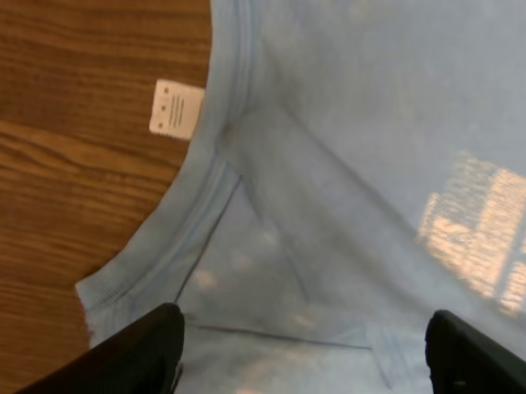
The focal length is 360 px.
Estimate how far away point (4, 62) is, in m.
0.168
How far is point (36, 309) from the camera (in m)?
0.184
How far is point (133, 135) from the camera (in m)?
0.178
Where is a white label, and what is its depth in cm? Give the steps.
Pixel: (179, 97)
Endpoints: (169, 136), (181, 83)
Size in pixels = sqrt((181 - 169)^2 + (136 - 83)^2) = 54 px
Real size ≈ 2.7 cm
Distance = focal length * real size / size in pixels = 360 * 2.7 / 54 = 18.0 cm
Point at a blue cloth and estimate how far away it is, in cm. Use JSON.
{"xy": [418, 176], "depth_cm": 19.5}
